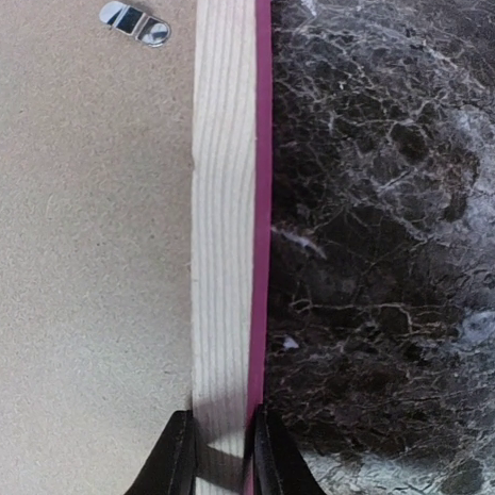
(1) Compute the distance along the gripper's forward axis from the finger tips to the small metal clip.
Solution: The forward offset of the small metal clip from the gripper's fingertips along the gripper's pointing direction is 5cm.
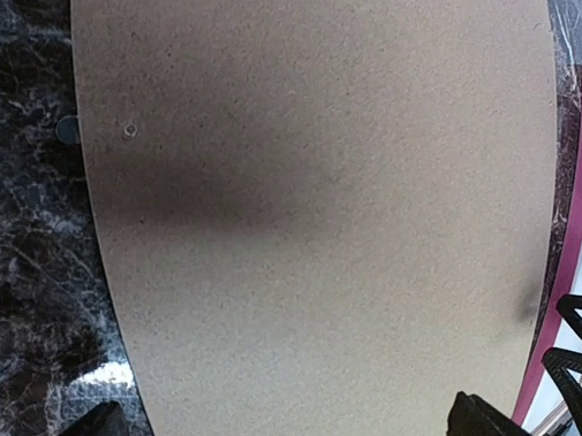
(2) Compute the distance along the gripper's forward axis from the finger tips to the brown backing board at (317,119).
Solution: The forward offset of the brown backing board from the gripper's fingertips along the gripper's pointing direction is 7cm.
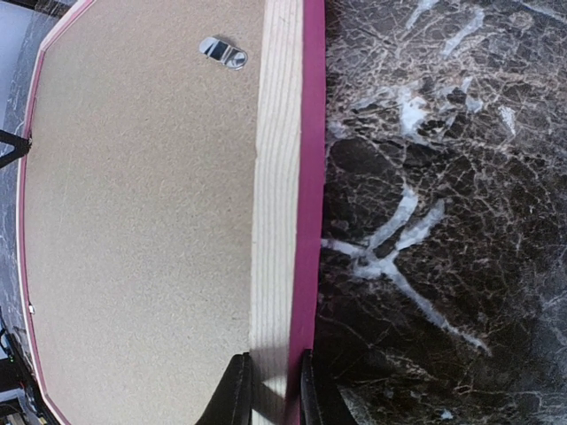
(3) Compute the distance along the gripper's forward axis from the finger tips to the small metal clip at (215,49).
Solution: The forward offset of the small metal clip at (215,49) from the gripper's fingertips along the gripper's pointing direction is 6cm.
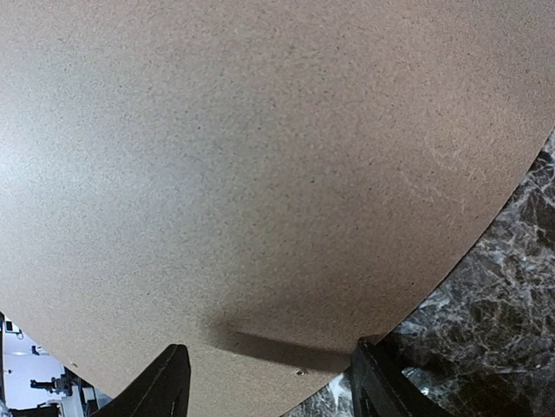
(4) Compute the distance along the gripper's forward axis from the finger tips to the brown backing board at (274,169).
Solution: The forward offset of the brown backing board from the gripper's fingertips along the gripper's pointing direction is 2cm.
